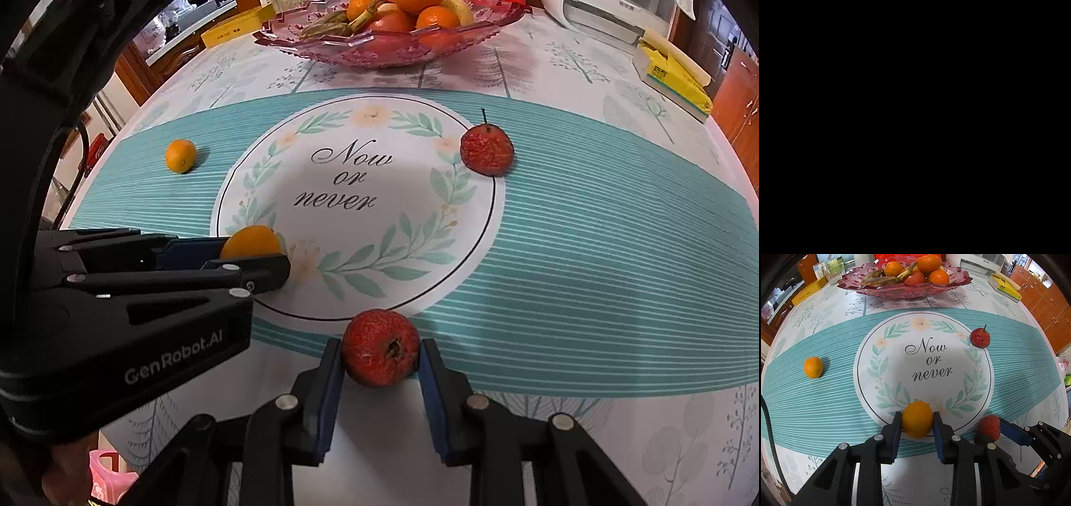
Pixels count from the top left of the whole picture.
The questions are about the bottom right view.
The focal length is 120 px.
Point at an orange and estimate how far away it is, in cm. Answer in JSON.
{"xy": [916, 422], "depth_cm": 10.3}
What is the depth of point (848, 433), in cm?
12.0
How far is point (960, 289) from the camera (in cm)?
23.1
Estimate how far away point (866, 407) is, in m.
0.13
